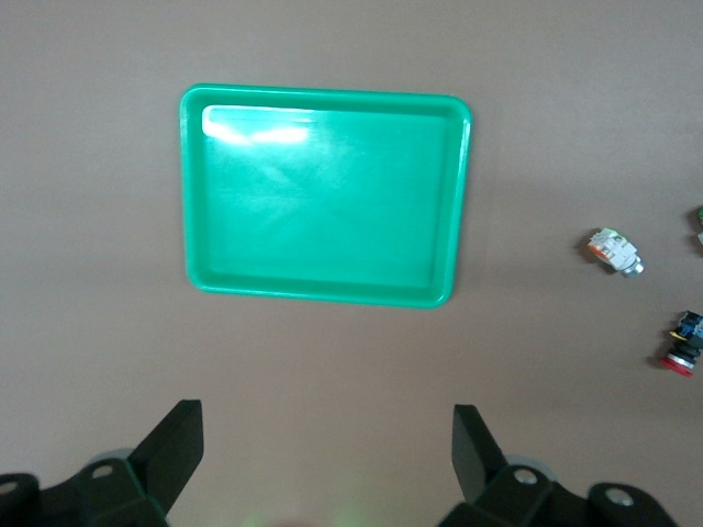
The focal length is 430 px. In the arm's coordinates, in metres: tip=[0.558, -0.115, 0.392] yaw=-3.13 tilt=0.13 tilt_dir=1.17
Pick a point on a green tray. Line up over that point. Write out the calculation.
Green tray: at (323, 194)
Where the gripper would land: (363, 253)
Offset right in the image ≈ -0.048 m
Offset up in the image ≈ 0.076 m
Image right, in the arm's axes = (cos(yaw), sin(yaw)) = (cos(-3.13), sin(-3.13)) = (-1.000, -0.012)
Image up, in the arm's axes = (-sin(yaw), cos(yaw)) = (0.012, -1.000)
Move = offset right · image right + offset up · image up = -0.048 · (-1.000, -0.012) + 0.076 · (0.012, -1.000) = (0.049, -0.075) m
Goal = tip + move = (0.558, -0.115) + (0.049, -0.075) = (0.607, -0.190) m
Length of the move = √(0.049² + (-0.075)²) = 0.090 m
Lined up already (within 0.02 m)? 0.090 ≥ 0.02, so no
